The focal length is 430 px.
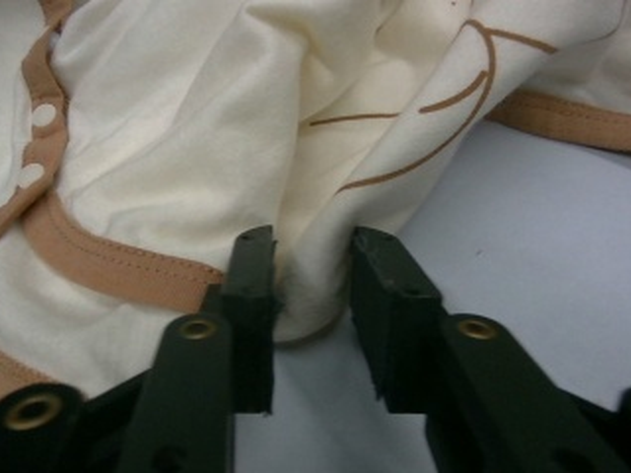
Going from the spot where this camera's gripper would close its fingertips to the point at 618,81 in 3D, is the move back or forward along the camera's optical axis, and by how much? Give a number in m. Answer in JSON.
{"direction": "forward", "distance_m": 0.024}

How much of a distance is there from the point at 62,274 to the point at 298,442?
6.7cm

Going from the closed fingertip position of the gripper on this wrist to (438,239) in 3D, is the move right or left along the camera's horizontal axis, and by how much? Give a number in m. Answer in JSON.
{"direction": "right", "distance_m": 0.036}

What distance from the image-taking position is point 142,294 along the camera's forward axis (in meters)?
0.087

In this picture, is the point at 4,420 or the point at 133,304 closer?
the point at 4,420

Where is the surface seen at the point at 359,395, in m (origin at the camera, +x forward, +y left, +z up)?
(0.104, -0.010, -0.038)

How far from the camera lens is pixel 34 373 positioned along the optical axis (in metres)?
0.084

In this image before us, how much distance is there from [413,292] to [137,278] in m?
0.056

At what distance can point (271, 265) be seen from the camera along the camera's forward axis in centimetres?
7.8

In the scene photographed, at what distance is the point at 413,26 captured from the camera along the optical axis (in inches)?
4.33

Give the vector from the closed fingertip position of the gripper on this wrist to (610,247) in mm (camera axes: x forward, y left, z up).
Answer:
(10, -81, 3)

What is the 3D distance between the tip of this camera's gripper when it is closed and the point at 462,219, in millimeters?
47

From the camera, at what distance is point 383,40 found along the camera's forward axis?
0.360 ft

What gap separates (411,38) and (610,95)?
0.233ft

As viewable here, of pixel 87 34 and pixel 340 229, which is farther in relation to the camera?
pixel 87 34

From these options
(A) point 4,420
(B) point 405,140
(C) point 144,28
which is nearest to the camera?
(A) point 4,420

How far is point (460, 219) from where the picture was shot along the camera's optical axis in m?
0.127

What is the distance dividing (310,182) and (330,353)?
0.043 meters

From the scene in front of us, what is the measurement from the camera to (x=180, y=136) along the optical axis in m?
0.093

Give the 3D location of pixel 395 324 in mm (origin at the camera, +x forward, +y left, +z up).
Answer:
(69, -12, -14)

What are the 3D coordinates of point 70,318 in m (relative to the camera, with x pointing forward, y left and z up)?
(0.089, 0.054, -0.018)

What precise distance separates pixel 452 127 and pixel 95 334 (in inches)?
3.36

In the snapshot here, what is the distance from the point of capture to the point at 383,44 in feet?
0.360

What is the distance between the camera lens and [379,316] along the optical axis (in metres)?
0.073

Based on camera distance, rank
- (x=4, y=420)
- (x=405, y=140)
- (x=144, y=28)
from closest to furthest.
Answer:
(x=4, y=420) < (x=405, y=140) < (x=144, y=28)

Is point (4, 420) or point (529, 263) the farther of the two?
point (529, 263)

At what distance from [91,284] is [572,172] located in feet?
0.447
